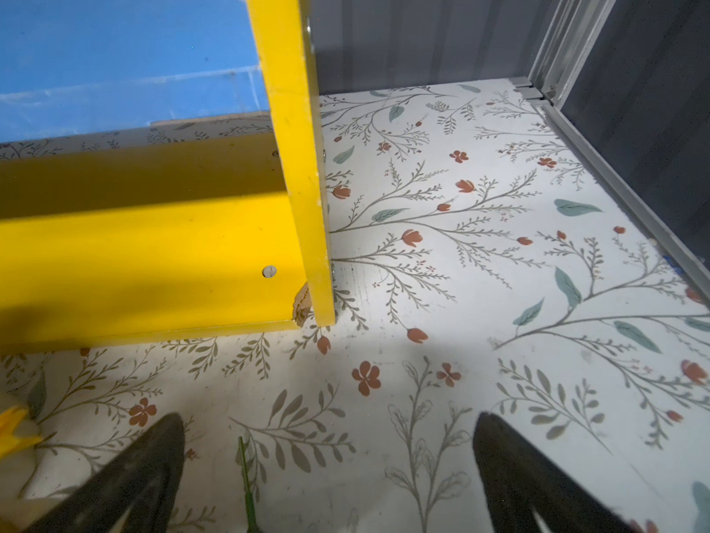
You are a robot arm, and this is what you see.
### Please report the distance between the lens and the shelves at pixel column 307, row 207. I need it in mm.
Roughly 115 mm.

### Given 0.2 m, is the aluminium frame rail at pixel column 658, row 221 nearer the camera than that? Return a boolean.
false

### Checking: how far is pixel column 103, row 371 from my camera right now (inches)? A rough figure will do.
7 in or so.

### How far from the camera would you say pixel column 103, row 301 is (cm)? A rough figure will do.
It's 19 cm away.

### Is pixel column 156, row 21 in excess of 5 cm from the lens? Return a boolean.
true

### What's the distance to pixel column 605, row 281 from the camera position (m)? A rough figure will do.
Roughly 0.21 m.

